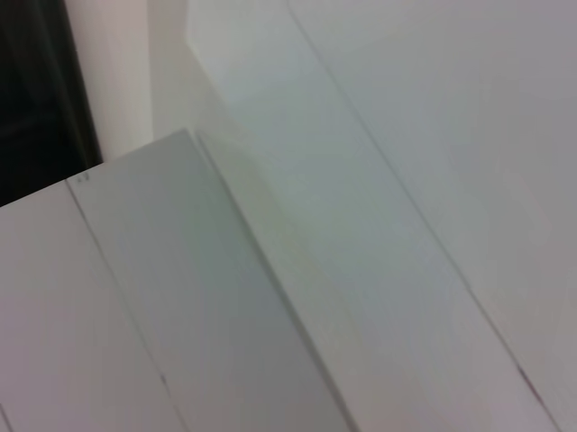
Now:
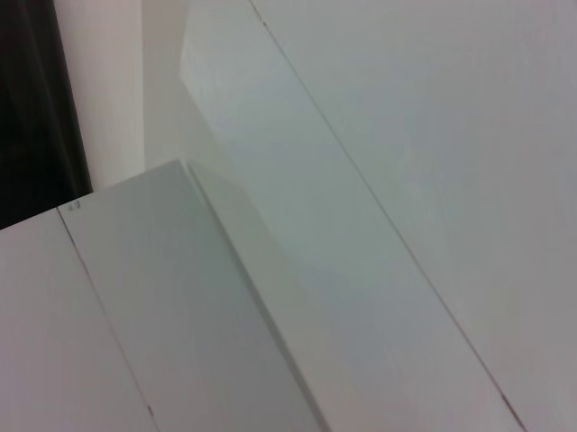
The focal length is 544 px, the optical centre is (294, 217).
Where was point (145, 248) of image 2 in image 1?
[155, 220]
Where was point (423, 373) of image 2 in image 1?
[436, 343]
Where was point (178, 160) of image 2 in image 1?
[185, 130]
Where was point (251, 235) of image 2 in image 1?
[261, 205]
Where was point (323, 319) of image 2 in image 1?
[334, 289]
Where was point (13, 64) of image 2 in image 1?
[20, 34]
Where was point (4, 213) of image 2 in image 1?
[17, 186]
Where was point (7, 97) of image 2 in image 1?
[15, 69]
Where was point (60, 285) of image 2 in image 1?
[72, 257]
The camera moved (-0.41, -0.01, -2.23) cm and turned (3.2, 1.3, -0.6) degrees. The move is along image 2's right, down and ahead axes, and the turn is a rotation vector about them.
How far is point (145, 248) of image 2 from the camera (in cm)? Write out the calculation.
Same point in image 1: (155, 220)
Lens distortion: small
Without the rotation = (155, 220) rotated by (-3.2, -1.3, 0.6) degrees = (141, 249)
Parallax in x = 141 - 145 = -4 px, too small to triangulate
Depth by eye ≈ 149.2 cm
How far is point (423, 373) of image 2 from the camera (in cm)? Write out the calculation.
Same point in image 1: (436, 343)
Lens distortion: small
Without the rotation = (436, 343) rotated by (-3.2, -1.3, 0.6) degrees = (423, 376)
Parallax in y = 376 - 373 = 3 px, too small to triangulate
Depth by eye ≈ 80.8 cm
